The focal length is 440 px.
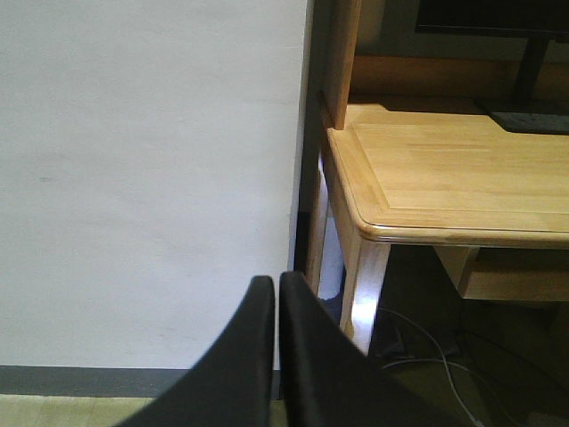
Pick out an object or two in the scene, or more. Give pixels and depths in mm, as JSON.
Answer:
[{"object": "white wall", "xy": [134, 177], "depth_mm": 788}]

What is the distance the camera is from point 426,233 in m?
0.514

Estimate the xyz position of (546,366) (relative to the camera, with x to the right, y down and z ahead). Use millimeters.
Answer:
(732, 428, 1283)

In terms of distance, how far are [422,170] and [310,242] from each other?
1.730ft

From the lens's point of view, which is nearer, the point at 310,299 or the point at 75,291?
the point at 310,299

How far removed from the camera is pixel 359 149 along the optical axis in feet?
2.264

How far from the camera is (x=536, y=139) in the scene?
0.758m

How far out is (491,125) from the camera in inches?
31.88

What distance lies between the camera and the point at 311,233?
1097 mm

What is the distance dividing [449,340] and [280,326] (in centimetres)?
136.0

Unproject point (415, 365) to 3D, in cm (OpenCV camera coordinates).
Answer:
(35.9, 41.9, 125.4)

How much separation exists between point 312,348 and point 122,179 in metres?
0.771

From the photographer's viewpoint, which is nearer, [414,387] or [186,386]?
[186,386]

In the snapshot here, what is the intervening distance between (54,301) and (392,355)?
0.885 m

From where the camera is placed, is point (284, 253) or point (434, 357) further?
point (434, 357)

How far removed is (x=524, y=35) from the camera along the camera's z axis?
753 mm

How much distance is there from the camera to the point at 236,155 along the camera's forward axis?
771mm

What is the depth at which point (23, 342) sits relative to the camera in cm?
99.3
